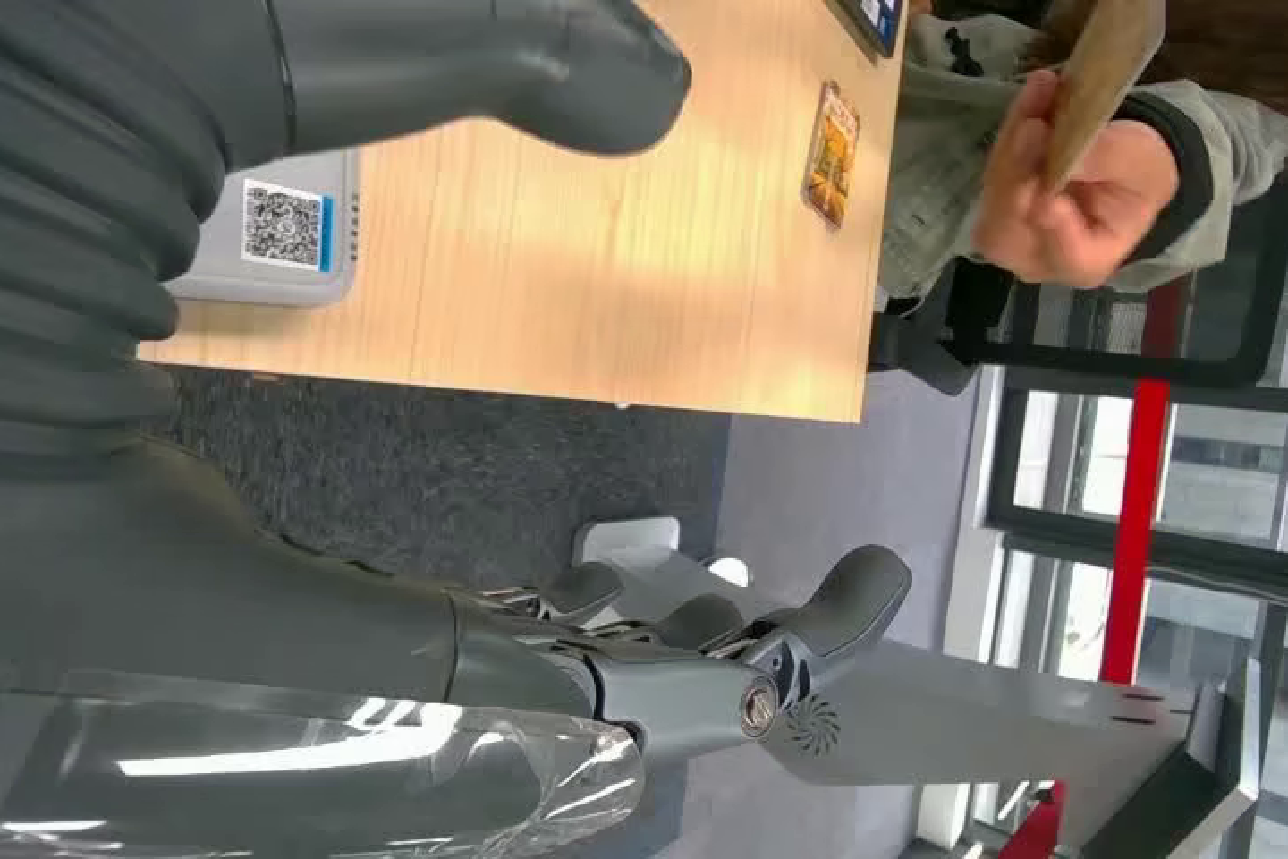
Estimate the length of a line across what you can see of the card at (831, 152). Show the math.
Physical span ≈ 8.8 cm
Edges: (821, 213), (842, 96)
Apparent span = √((842 - 821)² + (213 - 96)²) = 119 px
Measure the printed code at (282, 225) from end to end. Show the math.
Physical span ≈ 2.3 cm
Edges: (277, 263), (288, 189)
Apparent span = √((288 - 277)² + (263 - 189)²) = 75 px
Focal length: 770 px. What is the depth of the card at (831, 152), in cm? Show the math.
Distance from the camera = focal length · physical span / apparent span = 770 · 8.8 / 119 = 56.9 cm
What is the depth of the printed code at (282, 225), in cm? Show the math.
Distance from the camera = focal length · physical span / apparent span = 770 · 2.3 / 75 = 23.6 cm
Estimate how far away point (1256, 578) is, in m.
3.576
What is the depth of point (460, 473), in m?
1.333
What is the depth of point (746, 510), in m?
2.167
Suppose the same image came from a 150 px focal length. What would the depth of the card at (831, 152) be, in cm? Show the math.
Distance from the camera = focal length · physical span / apparent span = 150 · 8.8 / 119 = 11.1 cm
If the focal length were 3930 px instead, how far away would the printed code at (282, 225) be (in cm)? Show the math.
Distance from the camera = focal length · physical span / apparent span = 3930 · 2.3 / 75 = 120.5 cm
